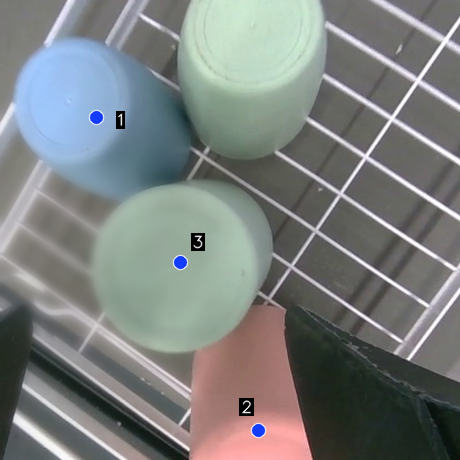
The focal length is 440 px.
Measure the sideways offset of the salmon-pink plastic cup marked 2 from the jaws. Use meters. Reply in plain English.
Lining my fingers up with the salmon-pink plastic cup marked 2 takes a sideways move of 0.03 m right.
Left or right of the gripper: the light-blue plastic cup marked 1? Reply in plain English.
To grasp the light-blue plastic cup marked 1, the jaws have to slide left.
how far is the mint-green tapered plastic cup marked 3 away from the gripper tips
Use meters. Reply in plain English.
From the end effector fingertips to the mint-green tapered plastic cup marked 3 it is 0.02 m.
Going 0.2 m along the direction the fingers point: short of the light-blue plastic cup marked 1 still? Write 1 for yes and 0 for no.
0
